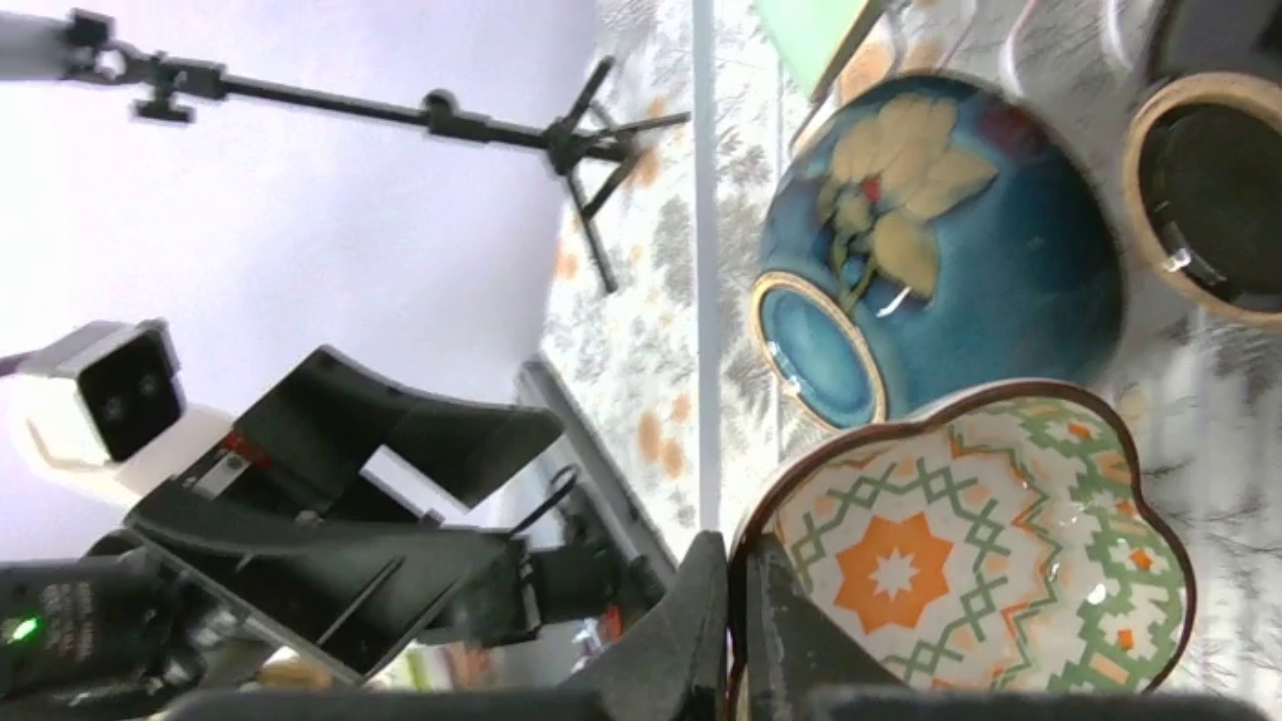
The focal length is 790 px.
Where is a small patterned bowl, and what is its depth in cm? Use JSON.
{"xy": [981, 548], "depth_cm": 17.0}
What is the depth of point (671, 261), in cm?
56.7
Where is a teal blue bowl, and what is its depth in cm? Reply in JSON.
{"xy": [939, 287], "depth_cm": 20.5}
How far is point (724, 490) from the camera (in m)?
0.516
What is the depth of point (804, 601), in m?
0.104
